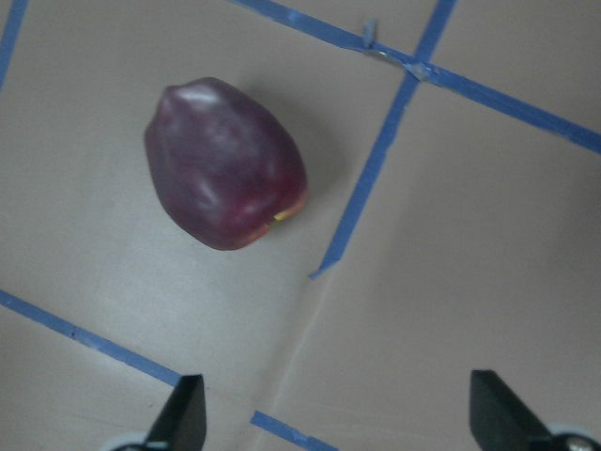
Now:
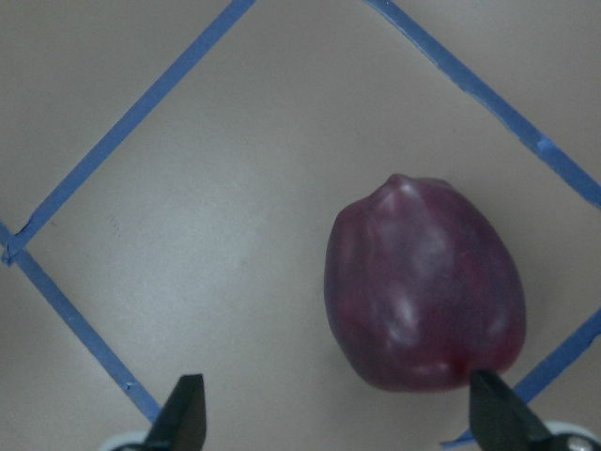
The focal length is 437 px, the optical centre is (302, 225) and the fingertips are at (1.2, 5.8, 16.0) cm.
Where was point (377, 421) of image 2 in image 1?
[254, 279]
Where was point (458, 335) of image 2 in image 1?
[247, 187]
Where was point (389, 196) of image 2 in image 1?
[167, 106]
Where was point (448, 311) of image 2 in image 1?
[230, 173]
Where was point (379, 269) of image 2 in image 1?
[176, 163]
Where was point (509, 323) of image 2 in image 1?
[279, 165]
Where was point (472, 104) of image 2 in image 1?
[226, 4]
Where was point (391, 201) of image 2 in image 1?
[169, 109]
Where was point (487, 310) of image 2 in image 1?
[258, 162]
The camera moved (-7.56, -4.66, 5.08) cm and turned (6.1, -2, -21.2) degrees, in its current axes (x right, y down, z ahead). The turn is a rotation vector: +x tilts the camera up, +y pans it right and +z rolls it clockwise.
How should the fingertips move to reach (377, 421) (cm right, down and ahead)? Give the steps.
Same point in image 1: (254, 279)
Lens distortion: small
With the camera's turn undone = (254, 279) rotated by (-6.1, 2, 21.2) degrees = (243, 307)
Shift in x = 243 - 377 = -134 px
Pixels from centre = 243 - 302 = -59 px
Depth = (focal length · move right - pixels from centre · move ahead) / shift = (437 · (-7.56) - (-59) · 5.08) / (-134) = (-3303.72 - (-299.72)) / (-134) = -3004 / (-134) = 22.4 cm
Right of the camera = (x - centre x) · depth / focal length = (377 - 302) · 22.4 / 437 = 3.8 cm
Down from the camera = (y - centre y) · depth / focal length = (421 - 225) · 22.4 / 437 = 10.0 cm
Offset = (right, down, depth) - fingertips = (3.8, 10.0, 22.4) - (1.2, 5.8, 16.0) = (2.6, 4.2, 6.4) cm
Between the fingers? no
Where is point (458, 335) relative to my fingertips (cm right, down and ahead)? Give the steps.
Same point in image 1: (247, 187)
Lens distortion: small
With the camera's turn undone = (247, 187) rotated by (-6.1, 2, 21.2) degrees = (271, 218)
Shift in x = 271 - 458 = -187 px
Pixels from centre = 271 - 302 = -31 px
Depth = (focal length · move right - pixels from centre · move ahead) / shift = (437 · (-7.56) - (-31) · 5.08) / (-187) = (-3303.72 - (-157.48)) / (-187) = -3146.24 / (-187) = 16.8 cm
Right of the camera = (x - centre x) · depth / focal length = (458 - 302) · 16.8 / 437 = 6.0 cm
Down from the camera = (y - centre y) · depth / focal length = (335 - 225) · 16.8 / 437 = 4.2 cm
Offset = (right, down, depth) - fingertips = (6.0, 4.2, 16.8) - (1.2, 5.8, 16.0) = (4.8, -1.6, 0.8) cm
Between the fingers? maybe
